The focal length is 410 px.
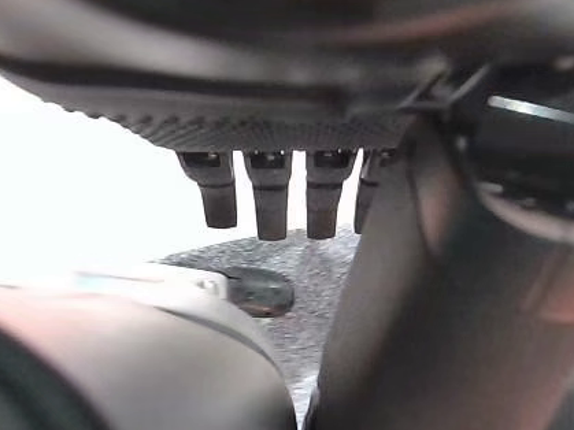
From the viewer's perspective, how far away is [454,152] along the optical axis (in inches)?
2.21

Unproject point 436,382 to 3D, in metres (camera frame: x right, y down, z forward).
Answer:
(0.023, 0.027, 0.062)

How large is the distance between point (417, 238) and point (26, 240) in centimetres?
67.8

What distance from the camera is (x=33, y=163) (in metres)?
0.626

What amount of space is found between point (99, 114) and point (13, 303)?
32mm

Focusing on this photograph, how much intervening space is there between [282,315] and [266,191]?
455 mm

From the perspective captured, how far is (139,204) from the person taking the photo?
61.6cm

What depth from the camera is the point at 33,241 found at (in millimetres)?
611

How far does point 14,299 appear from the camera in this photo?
68mm

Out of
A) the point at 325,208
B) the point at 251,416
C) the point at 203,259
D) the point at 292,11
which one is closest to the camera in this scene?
the point at 292,11

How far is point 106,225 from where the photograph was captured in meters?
0.615

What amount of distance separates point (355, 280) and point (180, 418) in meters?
0.038

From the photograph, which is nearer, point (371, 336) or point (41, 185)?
point (371, 336)

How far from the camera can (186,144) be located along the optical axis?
90 millimetres

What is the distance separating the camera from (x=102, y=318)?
0.068 meters

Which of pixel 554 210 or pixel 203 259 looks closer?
pixel 554 210

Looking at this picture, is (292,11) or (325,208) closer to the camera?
(292,11)

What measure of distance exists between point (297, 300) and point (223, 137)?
52.8 cm

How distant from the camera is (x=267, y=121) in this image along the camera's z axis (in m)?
0.071

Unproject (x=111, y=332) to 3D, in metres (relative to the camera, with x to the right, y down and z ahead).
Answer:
(-0.028, 0.019, 0.065)

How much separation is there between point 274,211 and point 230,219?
18 millimetres

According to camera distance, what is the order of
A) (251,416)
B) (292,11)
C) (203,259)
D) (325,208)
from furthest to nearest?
(203,259), (325,208), (251,416), (292,11)

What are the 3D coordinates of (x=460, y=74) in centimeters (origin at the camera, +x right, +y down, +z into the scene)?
(2.2, -1.8, 5.5)
